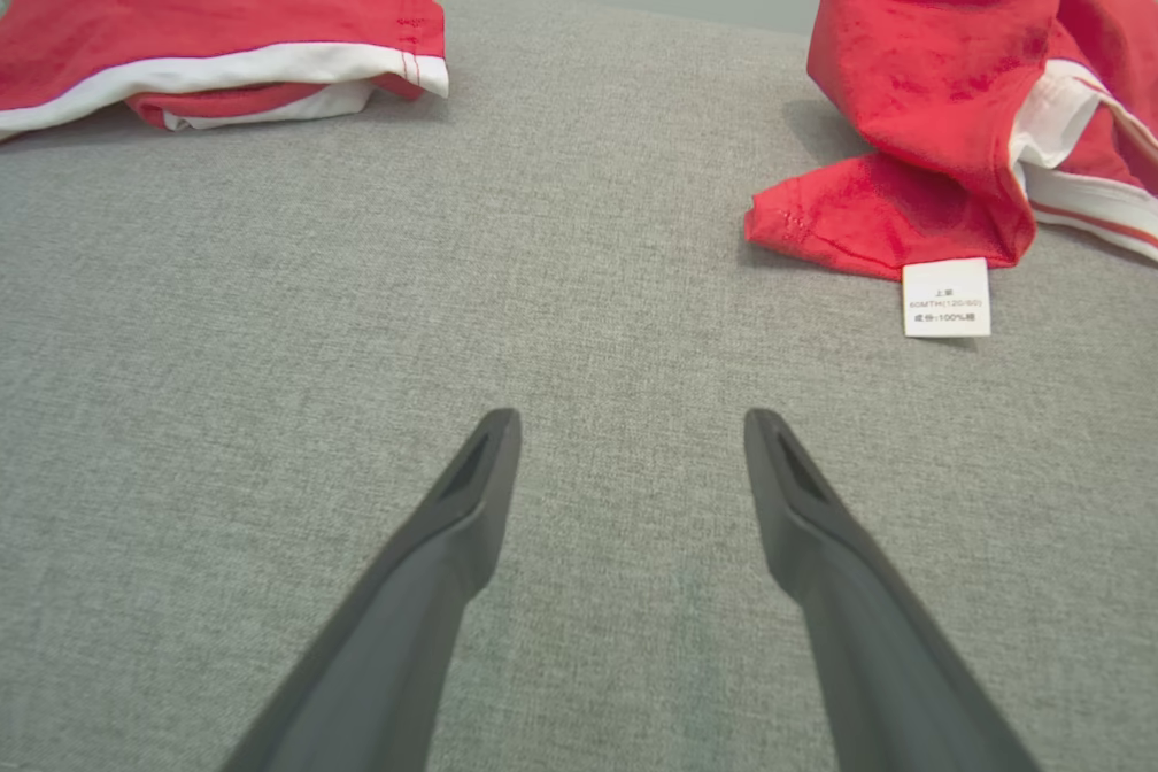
Input: For a robot that picked up the garment near (x=1036, y=107), which way would it carry it to reach the grey cushion near (x=215, y=319), left or right in the frame?
Output: Left
Input: Given a maximum jaw aperture of 40 millimeters, is the white tag near (x=944, y=285) too wide to be grasped between the jaws?
Output: No
Input: To get the garment near (x=1036, y=107) to the grey cushion near (x=215, y=319), which way does it have to go in the frame: down or up?
Output: Down
